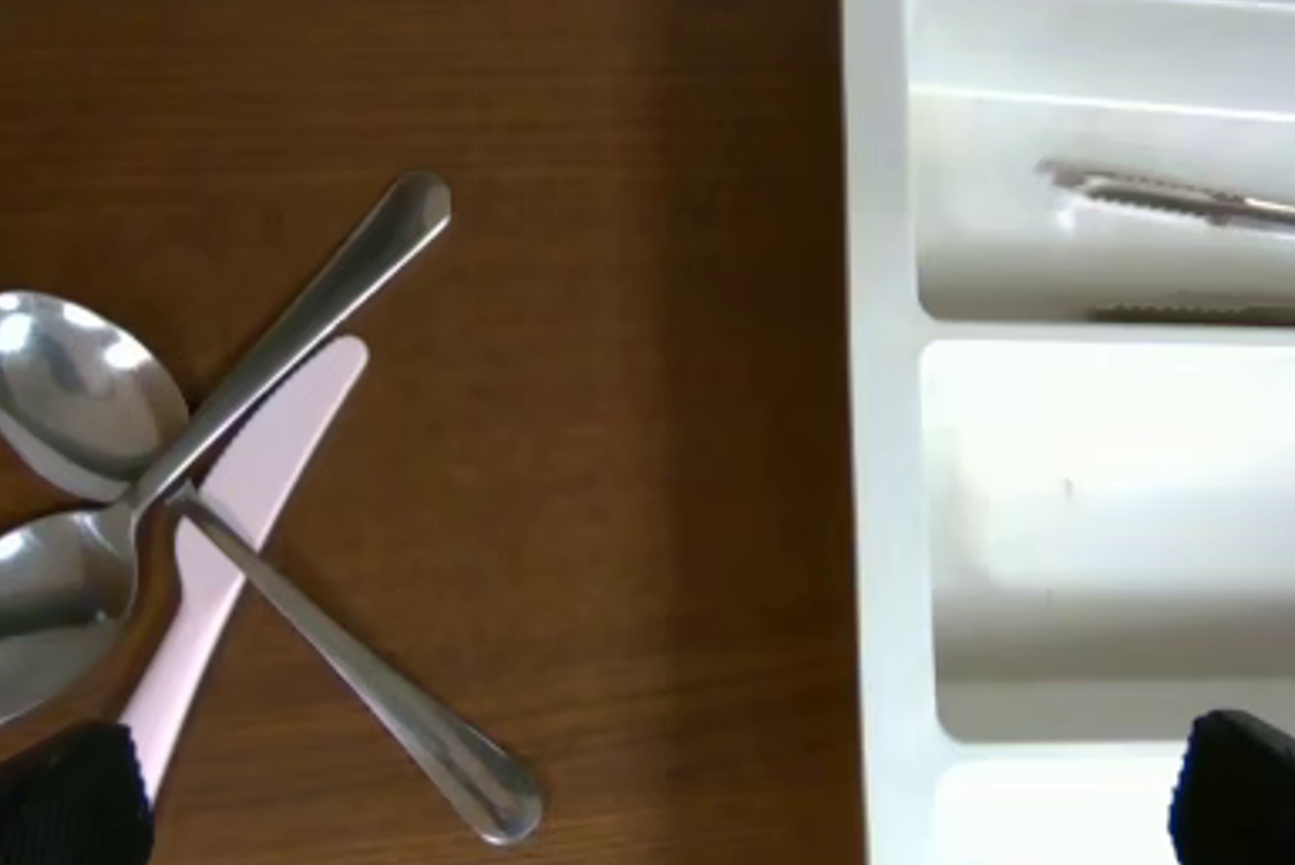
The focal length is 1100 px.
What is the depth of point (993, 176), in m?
0.338
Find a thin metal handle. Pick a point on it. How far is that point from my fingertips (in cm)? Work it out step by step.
Where the fingertips would meet: at (658, 777), depth ≈ 9.5 cm
Thin metal handle: at (482, 779), depth ≈ 28.3 cm
Ahead = object depth − fingertip depth = 28.3 − 9.5 = 18.8 cm
Right of the fingertips ≈ -4.8 cm
Down from the fingertips ≈ 6.7 cm
Straight-line distance = √(ahead² + right² + down²) = √(18.8² + (-4.8)² + 6.7²) = 20.5 cm
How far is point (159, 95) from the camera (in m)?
0.315
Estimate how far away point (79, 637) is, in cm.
27.0
